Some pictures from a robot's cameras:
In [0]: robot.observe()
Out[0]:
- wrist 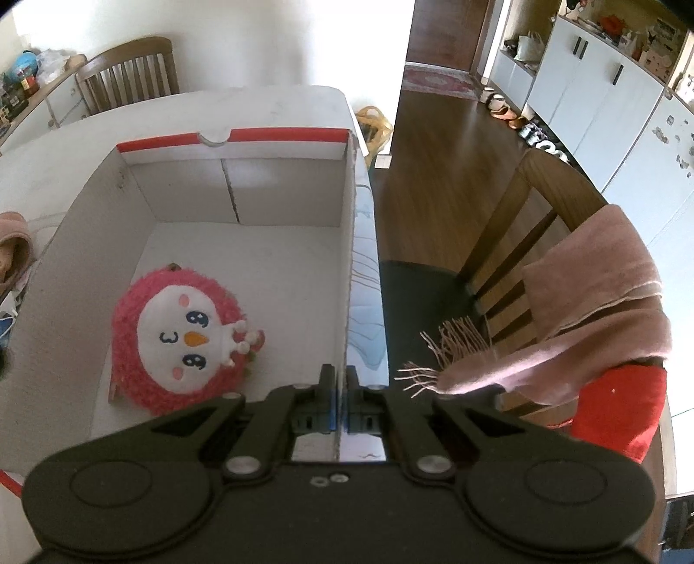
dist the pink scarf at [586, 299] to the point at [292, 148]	37.4 cm
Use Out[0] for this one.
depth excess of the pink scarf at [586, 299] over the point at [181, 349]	16.8 cm
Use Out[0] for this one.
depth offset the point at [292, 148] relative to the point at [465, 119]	-166.3 cm
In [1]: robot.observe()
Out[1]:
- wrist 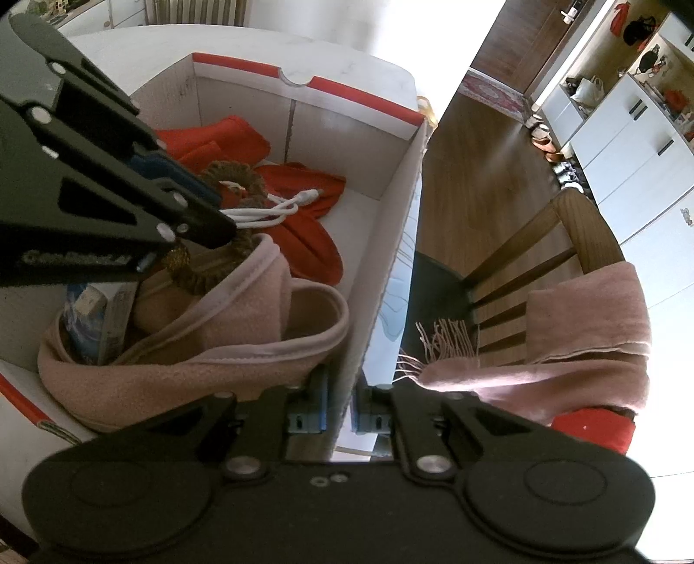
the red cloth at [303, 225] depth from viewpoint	22.5 cm
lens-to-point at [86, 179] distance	7.2 cm
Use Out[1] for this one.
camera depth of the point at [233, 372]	10.8 cm
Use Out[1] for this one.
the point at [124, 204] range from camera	8.9 cm
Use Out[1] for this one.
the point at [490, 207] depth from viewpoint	144.7 cm
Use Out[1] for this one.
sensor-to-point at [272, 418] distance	7.1 cm
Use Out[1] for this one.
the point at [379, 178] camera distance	26.3 cm
